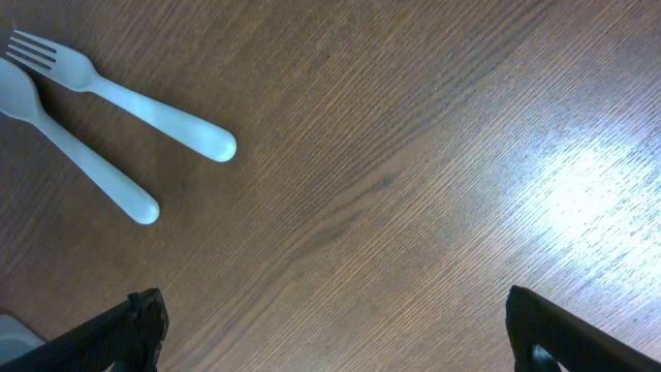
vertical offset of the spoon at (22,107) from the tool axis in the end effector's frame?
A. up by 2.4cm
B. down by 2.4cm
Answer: A.
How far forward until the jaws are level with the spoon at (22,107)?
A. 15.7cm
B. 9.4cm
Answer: A.
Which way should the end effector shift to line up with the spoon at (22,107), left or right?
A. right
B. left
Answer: B.
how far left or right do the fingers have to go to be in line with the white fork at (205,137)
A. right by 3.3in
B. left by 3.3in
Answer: B.
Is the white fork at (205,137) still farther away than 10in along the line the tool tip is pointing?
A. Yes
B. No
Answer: B.
